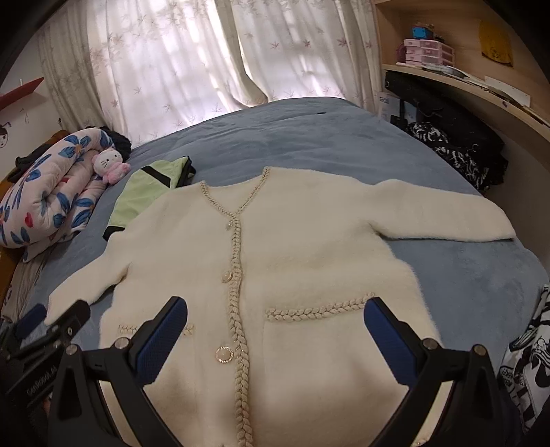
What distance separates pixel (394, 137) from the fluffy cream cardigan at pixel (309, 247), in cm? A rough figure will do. 57 cm
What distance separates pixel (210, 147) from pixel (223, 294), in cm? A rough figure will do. 66 cm
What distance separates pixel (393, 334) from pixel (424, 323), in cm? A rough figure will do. 20 cm
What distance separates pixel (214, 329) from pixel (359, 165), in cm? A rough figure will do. 50 cm
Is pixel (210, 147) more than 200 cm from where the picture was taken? no
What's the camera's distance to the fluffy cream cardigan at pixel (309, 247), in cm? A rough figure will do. 34 cm
